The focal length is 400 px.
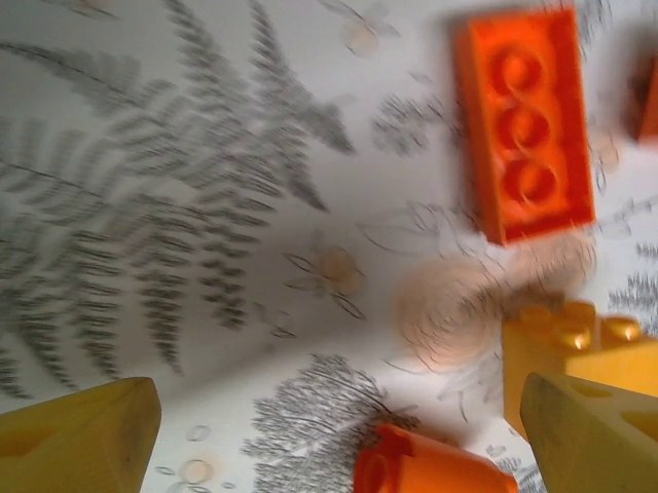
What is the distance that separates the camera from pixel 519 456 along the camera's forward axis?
14.7 cm

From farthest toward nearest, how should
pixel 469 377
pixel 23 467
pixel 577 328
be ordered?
pixel 469 377
pixel 577 328
pixel 23 467

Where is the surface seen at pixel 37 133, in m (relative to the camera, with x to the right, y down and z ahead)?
(-0.080, -0.031, 0.107)

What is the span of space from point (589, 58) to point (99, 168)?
0.154 m

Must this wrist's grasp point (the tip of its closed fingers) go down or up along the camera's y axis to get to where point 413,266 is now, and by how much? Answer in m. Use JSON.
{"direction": "up", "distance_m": 0.028}

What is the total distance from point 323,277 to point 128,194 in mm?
62

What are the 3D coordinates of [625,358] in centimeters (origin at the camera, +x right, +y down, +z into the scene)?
(8.2, 3.1, 11.1)

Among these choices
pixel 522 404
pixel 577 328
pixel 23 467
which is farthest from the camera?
pixel 577 328

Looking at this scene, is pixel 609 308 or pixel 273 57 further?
pixel 609 308

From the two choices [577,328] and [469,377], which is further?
[469,377]

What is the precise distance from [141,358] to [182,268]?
0.031m

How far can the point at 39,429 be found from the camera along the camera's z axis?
72mm

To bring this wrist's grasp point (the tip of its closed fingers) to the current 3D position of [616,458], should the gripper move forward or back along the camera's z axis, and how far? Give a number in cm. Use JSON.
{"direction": "back", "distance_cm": 2.9}

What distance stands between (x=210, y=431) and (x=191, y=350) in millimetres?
28

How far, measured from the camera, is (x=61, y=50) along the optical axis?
105 mm

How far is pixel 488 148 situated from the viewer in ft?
0.379

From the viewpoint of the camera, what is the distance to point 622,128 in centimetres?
13.3

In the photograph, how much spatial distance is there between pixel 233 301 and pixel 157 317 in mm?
23

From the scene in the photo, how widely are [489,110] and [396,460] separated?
10.5 cm

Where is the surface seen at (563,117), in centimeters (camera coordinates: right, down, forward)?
(6.9, -3.9, 11.8)

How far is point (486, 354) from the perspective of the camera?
139 mm

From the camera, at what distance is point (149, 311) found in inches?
4.69

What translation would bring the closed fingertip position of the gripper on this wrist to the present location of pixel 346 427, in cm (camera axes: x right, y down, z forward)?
(0.3, 2.7, 4.1)

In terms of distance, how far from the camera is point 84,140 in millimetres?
109

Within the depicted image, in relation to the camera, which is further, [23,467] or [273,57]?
[273,57]

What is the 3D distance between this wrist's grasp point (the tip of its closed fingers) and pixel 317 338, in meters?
0.036

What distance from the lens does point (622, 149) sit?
134 mm
